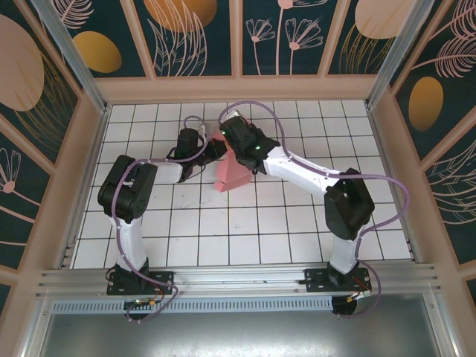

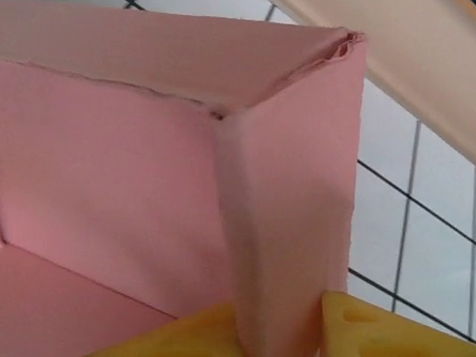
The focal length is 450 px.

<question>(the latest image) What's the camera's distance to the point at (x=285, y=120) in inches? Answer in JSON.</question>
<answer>{"value_in": 2.4}</answer>
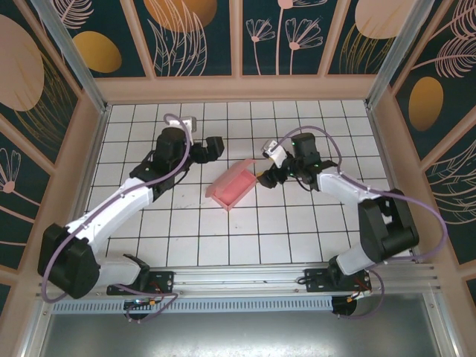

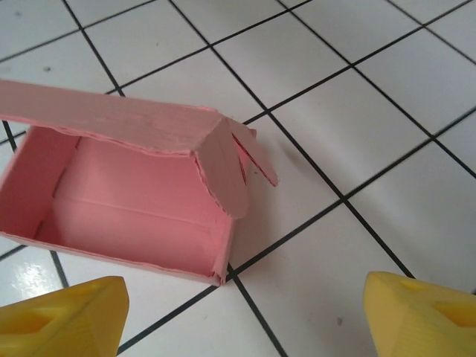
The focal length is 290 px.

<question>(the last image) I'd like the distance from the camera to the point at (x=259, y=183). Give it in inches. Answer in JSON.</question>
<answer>{"value_in": 9.1}</answer>
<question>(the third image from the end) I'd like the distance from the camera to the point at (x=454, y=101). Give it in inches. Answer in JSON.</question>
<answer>{"value_in": 18.7}</answer>
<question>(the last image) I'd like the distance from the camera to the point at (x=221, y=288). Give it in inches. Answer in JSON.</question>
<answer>{"value_in": 7.8}</answer>
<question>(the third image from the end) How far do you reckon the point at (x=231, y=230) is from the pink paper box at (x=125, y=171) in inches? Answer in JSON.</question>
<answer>{"value_in": 3.2}</answer>
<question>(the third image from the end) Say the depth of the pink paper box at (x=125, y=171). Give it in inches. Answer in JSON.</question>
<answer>{"value_in": 5.3}</answer>
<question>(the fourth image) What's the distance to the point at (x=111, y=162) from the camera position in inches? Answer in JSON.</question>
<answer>{"value_in": 9.4}</answer>
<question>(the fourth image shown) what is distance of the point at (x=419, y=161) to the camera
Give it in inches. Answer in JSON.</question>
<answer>{"value_in": 9.3}</answer>
